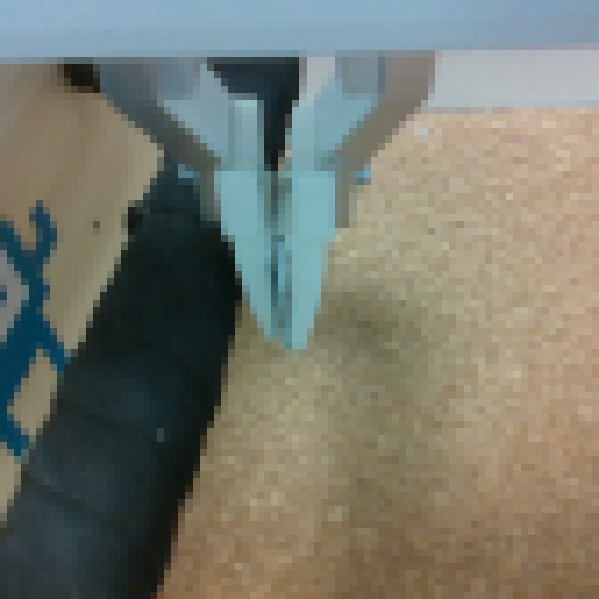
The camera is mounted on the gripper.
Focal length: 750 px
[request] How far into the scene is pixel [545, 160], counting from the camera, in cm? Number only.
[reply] 40.2
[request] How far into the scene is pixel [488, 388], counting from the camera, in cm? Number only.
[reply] 31.8
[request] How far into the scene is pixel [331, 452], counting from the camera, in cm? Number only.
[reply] 30.7
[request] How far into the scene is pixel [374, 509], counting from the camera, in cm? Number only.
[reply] 28.9
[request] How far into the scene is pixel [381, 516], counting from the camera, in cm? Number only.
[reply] 28.7
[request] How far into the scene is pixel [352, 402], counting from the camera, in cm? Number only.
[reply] 32.1
